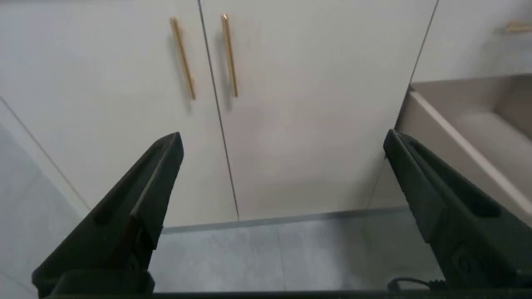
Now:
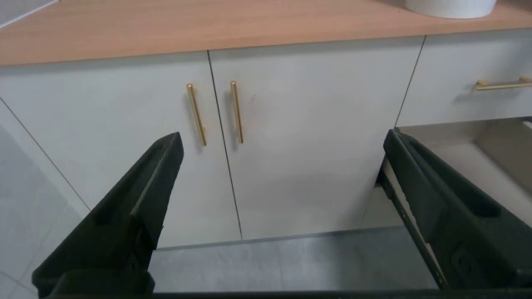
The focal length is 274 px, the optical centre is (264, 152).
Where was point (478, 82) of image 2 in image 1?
[509, 24]
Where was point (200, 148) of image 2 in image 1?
[189, 105]
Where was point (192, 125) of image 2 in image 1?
[178, 74]
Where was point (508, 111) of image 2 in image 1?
out of view
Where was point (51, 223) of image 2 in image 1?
[20, 193]
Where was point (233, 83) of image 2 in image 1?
[225, 17]
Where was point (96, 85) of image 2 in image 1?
[63, 18]
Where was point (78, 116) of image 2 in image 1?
[46, 61]
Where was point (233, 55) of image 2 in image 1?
out of view
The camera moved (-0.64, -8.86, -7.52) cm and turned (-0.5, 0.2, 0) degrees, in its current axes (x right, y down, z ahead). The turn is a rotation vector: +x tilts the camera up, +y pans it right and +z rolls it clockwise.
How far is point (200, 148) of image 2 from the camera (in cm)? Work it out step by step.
In image 1: (189, 105)
Lens distortion: small
With the camera's turn undone = (189, 105) rotated by (0.5, -0.2, 0) degrees = (188, 102)
Parallax in y = 102 - 148 = -46 px
Pixels from centre = 102 - 152 = -50 px
Depth = (focal length * move down - pixels from centre * move ahead) / parallax = (274 * (-8.86) - (-50) * (-7.52)) / (-46) = (-2427.64 - 376) / (-46) = -2803.64 / (-46) = 60.9 cm
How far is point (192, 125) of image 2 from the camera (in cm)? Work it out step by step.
In image 1: (178, 74)
Lens distortion: small
With the camera's turn undone = (178, 74) rotated by (0.5, -0.2, 0) degrees = (177, 71)
Parallax in y = 71 - 125 = -54 px
Pixels from centre = 71 - 152 = -81 px
Depth = (focal length * move down - pixels from centre * move ahead) / parallax = (274 * (-8.86) - (-81) * (-7.52)) / (-54) = (-2427.64 - 609.12) / (-54) = -3036.76 / (-54) = 56.2 cm
